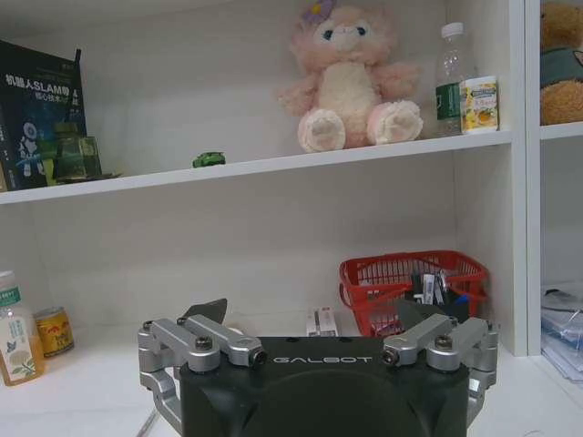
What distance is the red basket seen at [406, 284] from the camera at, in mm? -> 597 millimetres
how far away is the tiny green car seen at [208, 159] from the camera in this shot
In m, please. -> 0.583 metres
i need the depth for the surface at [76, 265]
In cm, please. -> 85.3 centimetres
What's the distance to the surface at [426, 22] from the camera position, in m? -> 0.688 metres
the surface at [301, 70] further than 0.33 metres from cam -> Yes
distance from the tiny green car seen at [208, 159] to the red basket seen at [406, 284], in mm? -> 388 millimetres
